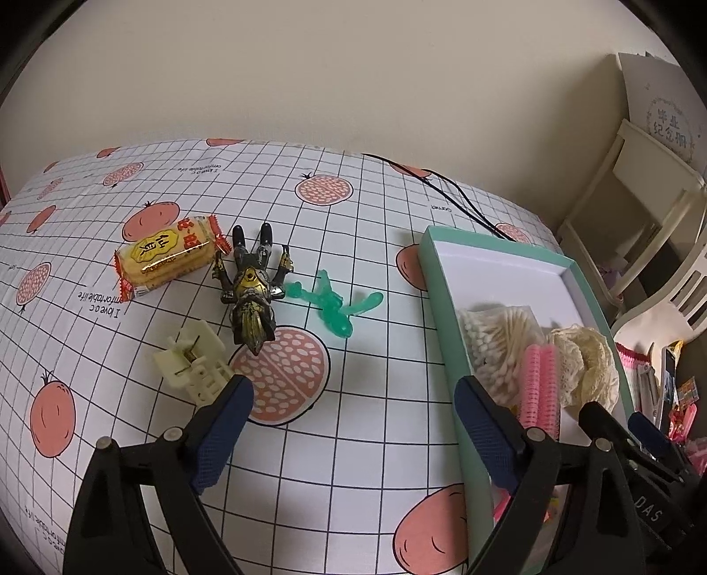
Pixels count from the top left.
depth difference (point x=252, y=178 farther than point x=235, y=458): 0.15 m
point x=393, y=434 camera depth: 0.15 m
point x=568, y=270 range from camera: 0.26 m
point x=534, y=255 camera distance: 0.25 m
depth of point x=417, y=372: 0.17 m
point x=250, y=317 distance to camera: 0.14 m
